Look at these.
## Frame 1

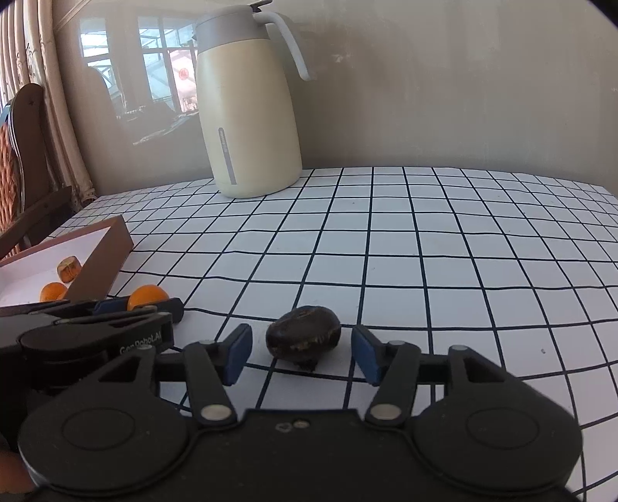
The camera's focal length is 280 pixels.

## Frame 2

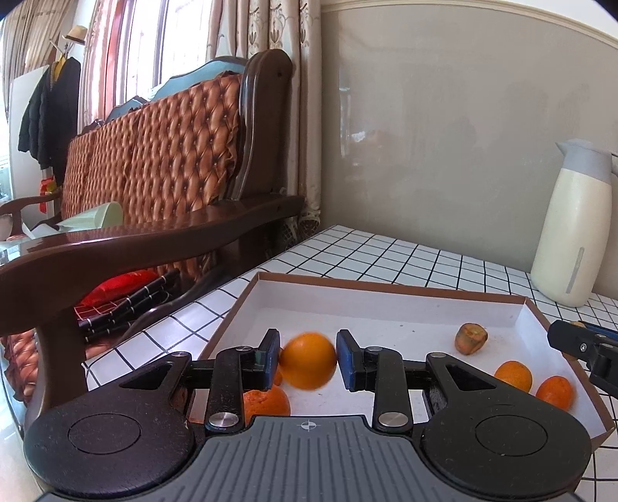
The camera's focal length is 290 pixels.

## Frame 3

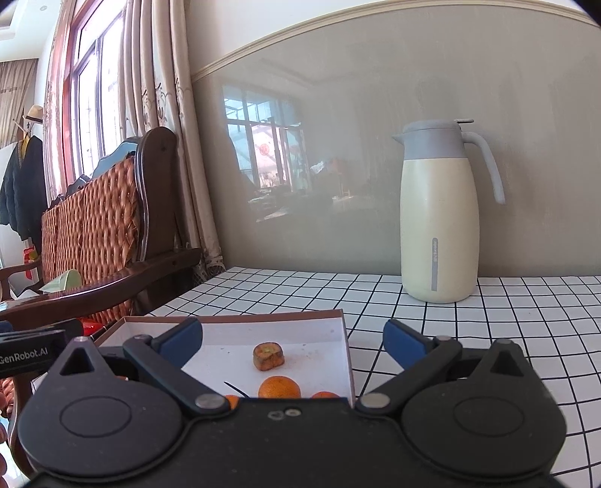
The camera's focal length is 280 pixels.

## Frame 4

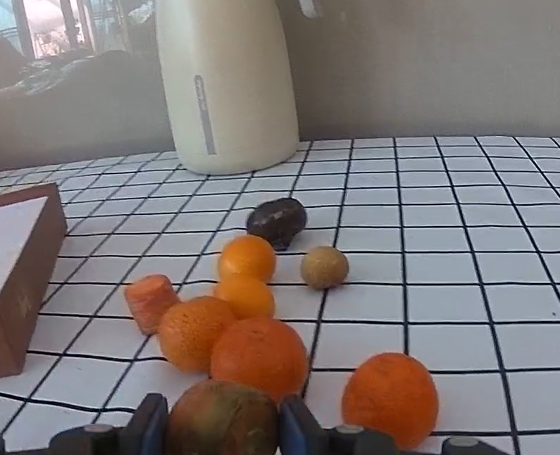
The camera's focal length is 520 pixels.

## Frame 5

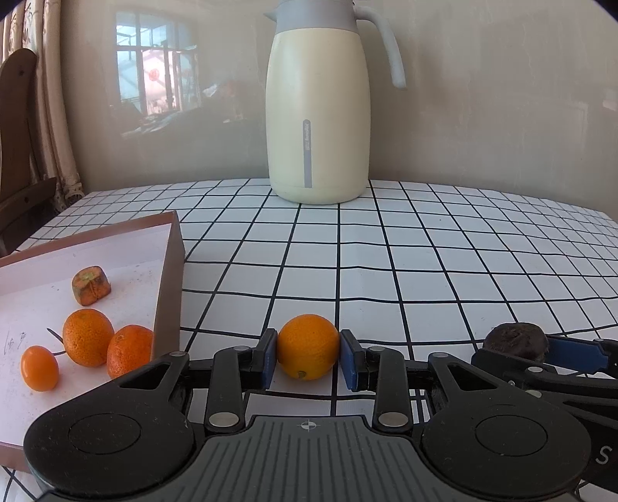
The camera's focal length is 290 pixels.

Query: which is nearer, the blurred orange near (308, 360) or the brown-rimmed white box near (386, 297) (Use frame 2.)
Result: blurred orange
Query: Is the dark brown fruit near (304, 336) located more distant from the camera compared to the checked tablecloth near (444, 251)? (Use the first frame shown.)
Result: No.
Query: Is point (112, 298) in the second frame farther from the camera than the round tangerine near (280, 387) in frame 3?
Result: Yes.
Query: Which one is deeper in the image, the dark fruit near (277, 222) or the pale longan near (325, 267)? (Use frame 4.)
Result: dark fruit
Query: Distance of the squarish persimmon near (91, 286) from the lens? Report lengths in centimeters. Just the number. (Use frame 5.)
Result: 18.5
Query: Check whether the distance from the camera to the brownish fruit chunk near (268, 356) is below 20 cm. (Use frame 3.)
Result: No.
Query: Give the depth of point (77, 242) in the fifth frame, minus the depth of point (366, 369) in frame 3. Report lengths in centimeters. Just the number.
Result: -7.0
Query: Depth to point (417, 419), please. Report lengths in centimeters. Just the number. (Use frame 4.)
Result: 17.6
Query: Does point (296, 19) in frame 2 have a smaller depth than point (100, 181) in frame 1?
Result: Yes.
